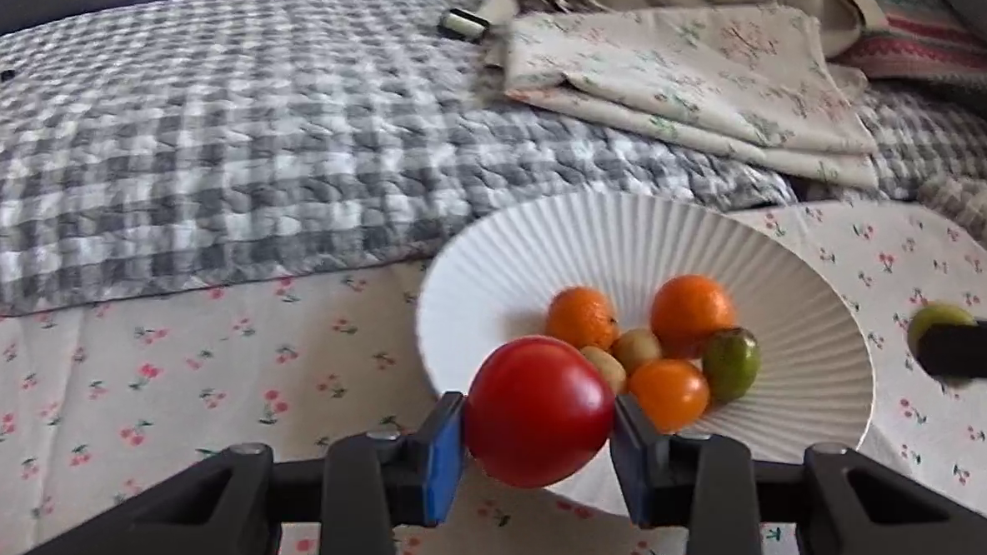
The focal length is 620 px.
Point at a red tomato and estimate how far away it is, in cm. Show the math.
Pixel: (537, 406)
Opposite edges: (487, 356), (580, 468)
Size in pixels = √((580 − 487)² + (468 − 356)²) = 146 px
Physical size ≈ 3.4 cm
Distance = focal length × physical size ÷ size in pixels = 620 × 3.4 ÷ 146 = 14.4 cm
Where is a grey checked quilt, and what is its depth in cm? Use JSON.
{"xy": [222, 138], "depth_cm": 34.2}
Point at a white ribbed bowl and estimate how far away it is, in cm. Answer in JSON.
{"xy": [490, 285], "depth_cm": 30.8}
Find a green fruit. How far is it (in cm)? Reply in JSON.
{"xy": [731, 357], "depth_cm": 27.0}
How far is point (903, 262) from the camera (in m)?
0.39
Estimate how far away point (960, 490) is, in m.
0.25
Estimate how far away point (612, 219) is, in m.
0.36
